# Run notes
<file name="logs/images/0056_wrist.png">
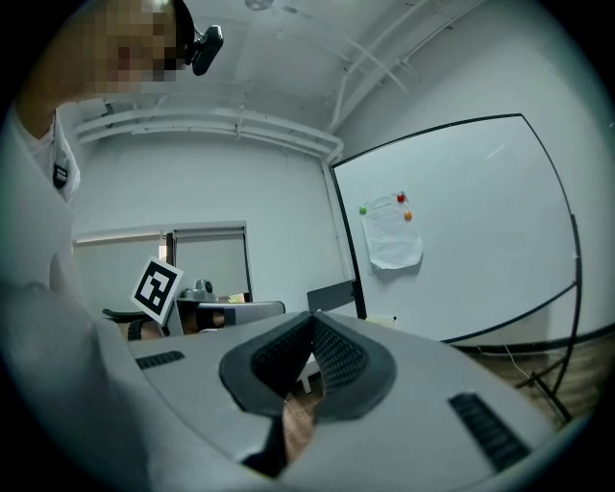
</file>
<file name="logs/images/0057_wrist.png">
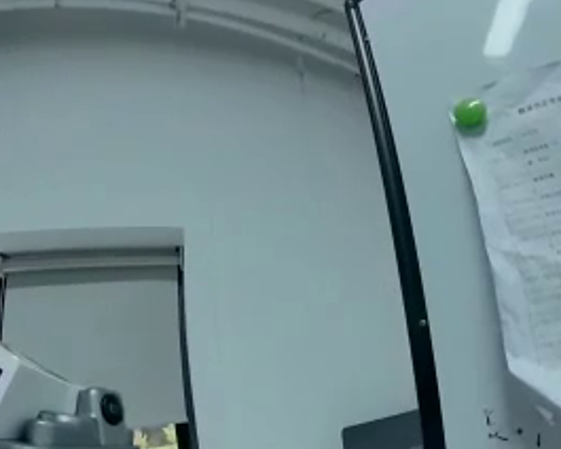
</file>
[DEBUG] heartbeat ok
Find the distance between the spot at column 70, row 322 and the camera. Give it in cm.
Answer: 108
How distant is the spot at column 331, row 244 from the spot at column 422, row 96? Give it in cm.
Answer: 129
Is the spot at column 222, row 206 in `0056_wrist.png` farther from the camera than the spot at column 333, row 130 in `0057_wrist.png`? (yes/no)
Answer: No
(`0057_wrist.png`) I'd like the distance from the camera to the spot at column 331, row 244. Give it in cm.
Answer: 157
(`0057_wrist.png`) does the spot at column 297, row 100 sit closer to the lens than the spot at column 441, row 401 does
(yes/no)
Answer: No
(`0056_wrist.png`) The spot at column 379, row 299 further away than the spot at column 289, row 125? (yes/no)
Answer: No
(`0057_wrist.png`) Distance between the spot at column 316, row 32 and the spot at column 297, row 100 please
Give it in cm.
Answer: 40
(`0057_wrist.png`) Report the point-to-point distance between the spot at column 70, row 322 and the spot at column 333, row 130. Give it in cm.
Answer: 162
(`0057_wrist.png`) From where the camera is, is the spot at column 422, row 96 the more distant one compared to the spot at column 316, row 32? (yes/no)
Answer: No
